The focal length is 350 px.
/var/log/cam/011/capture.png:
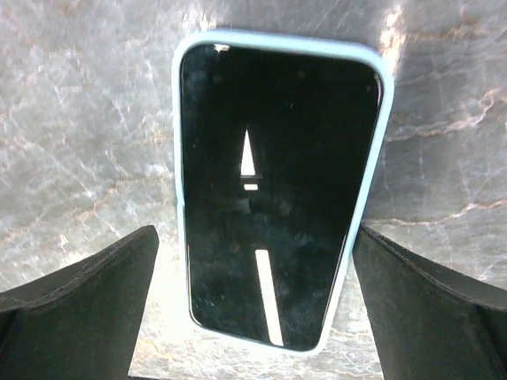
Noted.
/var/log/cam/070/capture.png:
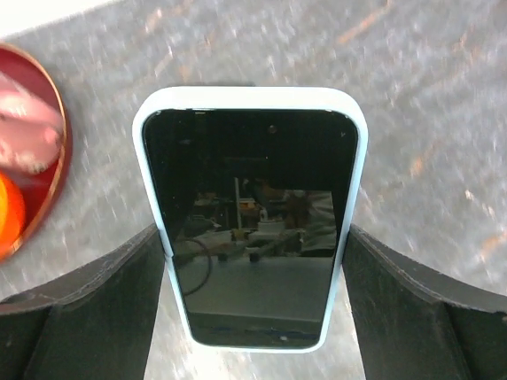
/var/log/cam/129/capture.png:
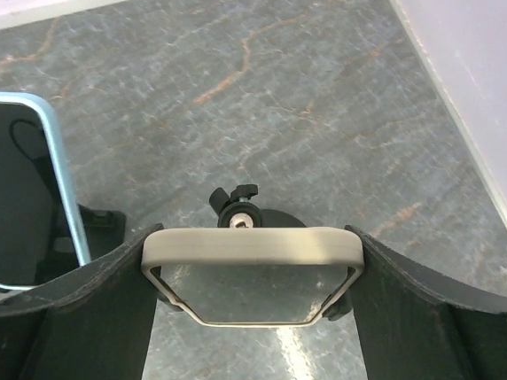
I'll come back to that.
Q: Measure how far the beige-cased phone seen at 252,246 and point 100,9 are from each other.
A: About 452 mm
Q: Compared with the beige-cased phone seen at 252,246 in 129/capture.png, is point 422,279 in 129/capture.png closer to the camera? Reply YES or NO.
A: YES
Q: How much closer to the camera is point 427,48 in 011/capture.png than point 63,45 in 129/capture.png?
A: 310 mm
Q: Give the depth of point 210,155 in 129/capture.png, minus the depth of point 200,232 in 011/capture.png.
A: 236 mm
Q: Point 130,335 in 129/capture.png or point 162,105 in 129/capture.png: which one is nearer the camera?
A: Point 130,335 in 129/capture.png
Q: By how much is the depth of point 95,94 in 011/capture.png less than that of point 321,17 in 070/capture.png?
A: 263 mm
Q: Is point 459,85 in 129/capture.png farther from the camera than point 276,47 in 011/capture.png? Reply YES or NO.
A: YES
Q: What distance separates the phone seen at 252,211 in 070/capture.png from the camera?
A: About 132 mm
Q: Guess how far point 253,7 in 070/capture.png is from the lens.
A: About 421 mm
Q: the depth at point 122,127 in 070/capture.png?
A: About 405 mm
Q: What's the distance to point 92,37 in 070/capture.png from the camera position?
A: About 441 mm
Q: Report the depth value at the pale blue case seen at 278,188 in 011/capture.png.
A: About 139 mm
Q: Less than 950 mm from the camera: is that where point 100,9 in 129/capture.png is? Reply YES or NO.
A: YES
